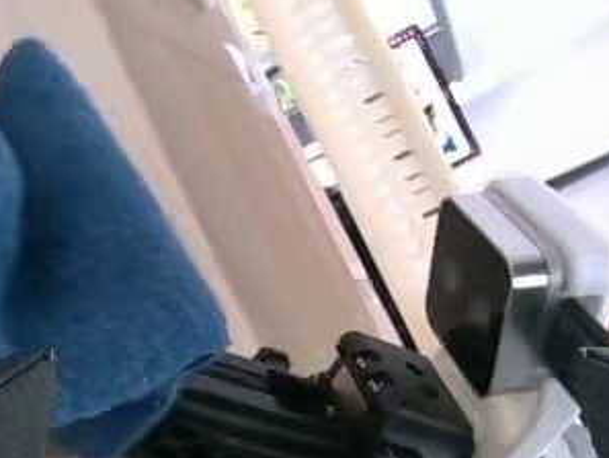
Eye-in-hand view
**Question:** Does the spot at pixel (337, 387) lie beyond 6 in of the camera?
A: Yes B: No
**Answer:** A

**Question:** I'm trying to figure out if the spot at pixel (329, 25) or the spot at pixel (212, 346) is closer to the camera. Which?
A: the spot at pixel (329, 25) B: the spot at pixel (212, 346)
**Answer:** B

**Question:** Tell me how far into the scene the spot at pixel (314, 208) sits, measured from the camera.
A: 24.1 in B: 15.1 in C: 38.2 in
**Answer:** A

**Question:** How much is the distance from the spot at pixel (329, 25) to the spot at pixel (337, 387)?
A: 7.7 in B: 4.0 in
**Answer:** A

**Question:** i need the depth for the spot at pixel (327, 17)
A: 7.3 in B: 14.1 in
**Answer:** B

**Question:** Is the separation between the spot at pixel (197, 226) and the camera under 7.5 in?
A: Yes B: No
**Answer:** B

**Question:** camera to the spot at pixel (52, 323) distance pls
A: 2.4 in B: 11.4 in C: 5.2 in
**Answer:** C

